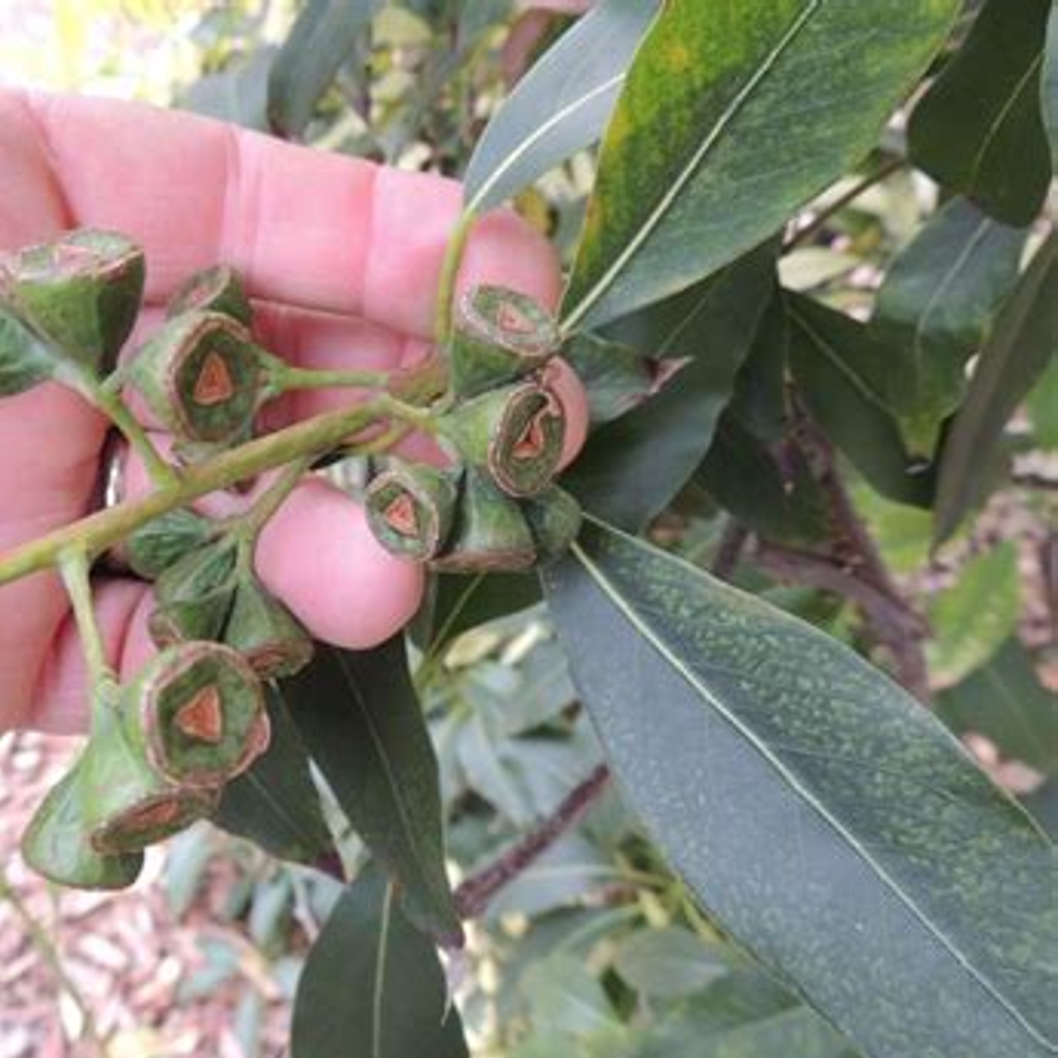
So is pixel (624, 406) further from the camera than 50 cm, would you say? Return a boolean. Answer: False
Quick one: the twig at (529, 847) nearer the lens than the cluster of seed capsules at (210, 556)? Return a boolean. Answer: False
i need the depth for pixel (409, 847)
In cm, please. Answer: 31.1 cm.
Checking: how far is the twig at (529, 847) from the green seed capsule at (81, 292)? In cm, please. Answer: 14.2 cm.
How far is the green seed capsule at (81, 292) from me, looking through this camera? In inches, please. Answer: 10.5 in.
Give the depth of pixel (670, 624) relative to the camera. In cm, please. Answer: 28.9 cm.
